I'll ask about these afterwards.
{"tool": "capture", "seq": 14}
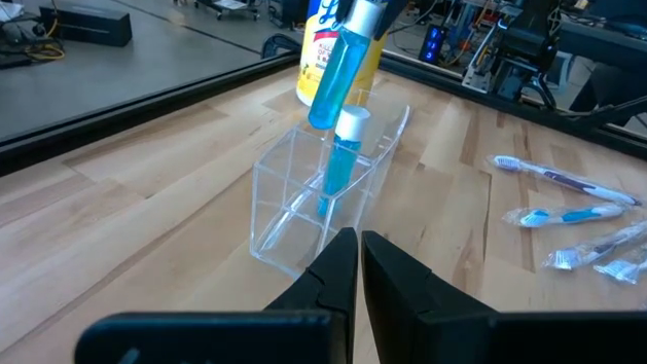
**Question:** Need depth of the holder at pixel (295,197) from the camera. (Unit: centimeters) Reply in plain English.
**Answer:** The camera is 29.8 centimetres from the holder at pixel (295,197).

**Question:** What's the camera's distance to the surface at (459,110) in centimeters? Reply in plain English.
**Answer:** That's 57.8 centimetres.

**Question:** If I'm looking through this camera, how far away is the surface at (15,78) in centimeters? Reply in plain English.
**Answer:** Close to 204.4 centimetres.

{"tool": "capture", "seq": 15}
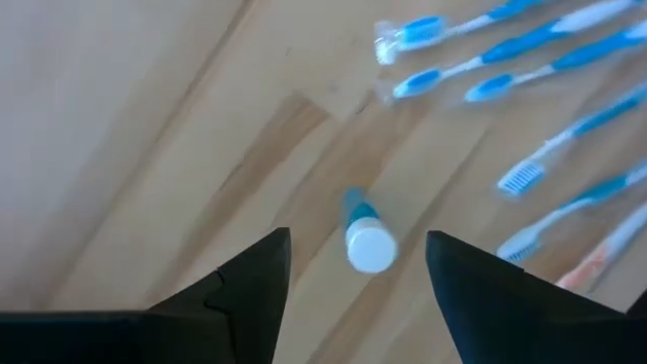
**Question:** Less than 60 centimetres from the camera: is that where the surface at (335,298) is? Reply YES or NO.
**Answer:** YES

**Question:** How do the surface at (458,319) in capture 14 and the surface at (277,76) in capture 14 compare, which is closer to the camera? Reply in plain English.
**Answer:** The surface at (458,319) in capture 14 is nearer.

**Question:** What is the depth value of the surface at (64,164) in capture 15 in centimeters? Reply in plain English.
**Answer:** About 22.4 centimetres.

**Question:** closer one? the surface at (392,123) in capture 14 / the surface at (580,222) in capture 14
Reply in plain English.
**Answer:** The surface at (580,222) in capture 14 is closer to the camera.

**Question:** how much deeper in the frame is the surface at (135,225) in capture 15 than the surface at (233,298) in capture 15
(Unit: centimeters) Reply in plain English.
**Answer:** Depth difference is 16.8 centimetres.

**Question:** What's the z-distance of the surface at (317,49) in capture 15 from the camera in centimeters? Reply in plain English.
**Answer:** About 22.3 centimetres from the camera.

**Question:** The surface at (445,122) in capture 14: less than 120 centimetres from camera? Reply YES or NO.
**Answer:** YES

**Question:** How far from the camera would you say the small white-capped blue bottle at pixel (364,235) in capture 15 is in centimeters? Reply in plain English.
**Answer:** 14.6 centimetres.

